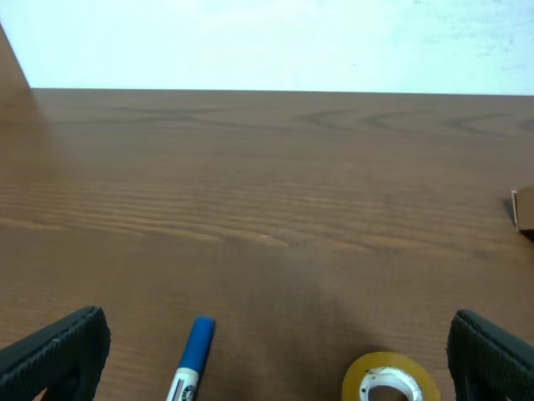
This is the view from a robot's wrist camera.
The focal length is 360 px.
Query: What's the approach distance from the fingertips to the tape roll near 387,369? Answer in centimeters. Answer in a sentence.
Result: The tape roll near 387,369 is 8.1 cm ahead.
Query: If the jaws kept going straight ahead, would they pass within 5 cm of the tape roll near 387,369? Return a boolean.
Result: false
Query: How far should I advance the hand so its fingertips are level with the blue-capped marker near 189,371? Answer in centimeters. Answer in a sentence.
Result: That'd be 8.5 cm.
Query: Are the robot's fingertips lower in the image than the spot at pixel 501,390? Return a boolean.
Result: False.
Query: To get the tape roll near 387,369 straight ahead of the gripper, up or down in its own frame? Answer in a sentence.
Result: In the tool frame, the vertical direction toward the tape roll near 387,369 is down.
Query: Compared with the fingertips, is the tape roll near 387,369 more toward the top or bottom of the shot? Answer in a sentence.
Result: The tape roll near 387,369 is closer to the bottom edge than the fingertips.
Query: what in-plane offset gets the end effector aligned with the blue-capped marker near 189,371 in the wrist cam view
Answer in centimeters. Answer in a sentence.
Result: Shift it 5.2 cm to the left and 12.3 cm down.
